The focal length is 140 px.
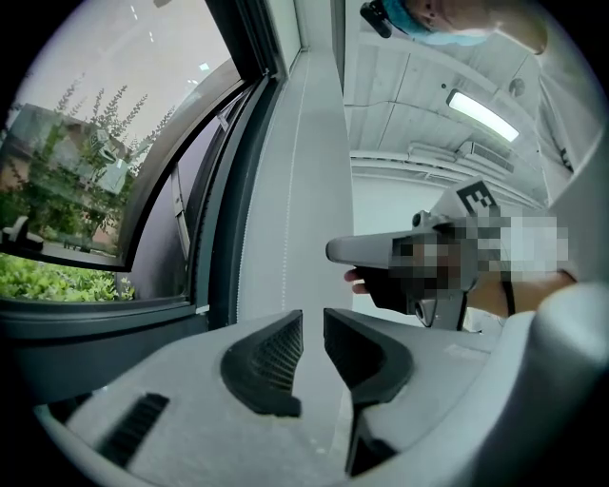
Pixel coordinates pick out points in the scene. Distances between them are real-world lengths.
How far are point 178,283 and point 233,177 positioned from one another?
270 mm

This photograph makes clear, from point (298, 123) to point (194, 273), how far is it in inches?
18.07

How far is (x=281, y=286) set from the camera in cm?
27.1

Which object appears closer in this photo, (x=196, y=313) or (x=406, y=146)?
(x=196, y=313)

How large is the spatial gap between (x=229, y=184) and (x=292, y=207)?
0.157 meters

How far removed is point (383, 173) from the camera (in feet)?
5.758

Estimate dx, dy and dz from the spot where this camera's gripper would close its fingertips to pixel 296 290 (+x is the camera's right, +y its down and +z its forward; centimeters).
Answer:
(-3.0, 3.9, 15.6)

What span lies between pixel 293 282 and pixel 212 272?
16.4 cm

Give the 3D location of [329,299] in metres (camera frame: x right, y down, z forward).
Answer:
(0.041, 0.105, 0.254)

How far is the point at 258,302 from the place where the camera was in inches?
10.64

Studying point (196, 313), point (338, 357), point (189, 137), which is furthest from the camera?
point (189, 137)

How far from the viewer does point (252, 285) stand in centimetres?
27.9

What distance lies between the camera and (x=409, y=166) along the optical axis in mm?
1497

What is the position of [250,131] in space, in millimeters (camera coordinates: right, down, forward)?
(-155, -302, 318)

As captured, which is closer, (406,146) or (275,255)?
(275,255)

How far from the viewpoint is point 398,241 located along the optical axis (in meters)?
0.109

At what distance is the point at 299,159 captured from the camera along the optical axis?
320 millimetres

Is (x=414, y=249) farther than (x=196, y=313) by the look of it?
No

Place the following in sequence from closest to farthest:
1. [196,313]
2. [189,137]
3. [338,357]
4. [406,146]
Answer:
[338,357] → [196,313] → [189,137] → [406,146]

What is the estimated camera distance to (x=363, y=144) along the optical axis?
1669 millimetres

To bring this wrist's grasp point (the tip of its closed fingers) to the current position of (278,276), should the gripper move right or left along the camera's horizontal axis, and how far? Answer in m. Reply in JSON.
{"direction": "left", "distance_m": 0.066}

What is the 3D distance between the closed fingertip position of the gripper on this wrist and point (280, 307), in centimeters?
18.0

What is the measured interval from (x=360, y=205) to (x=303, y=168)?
1.708 meters

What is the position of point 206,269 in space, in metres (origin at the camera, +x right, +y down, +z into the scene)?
(-0.186, 0.050, 0.231)

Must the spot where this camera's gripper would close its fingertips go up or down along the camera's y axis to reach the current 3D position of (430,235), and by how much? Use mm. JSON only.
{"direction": "up", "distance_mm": 59}

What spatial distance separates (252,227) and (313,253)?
146mm

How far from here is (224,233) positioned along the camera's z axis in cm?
26.8
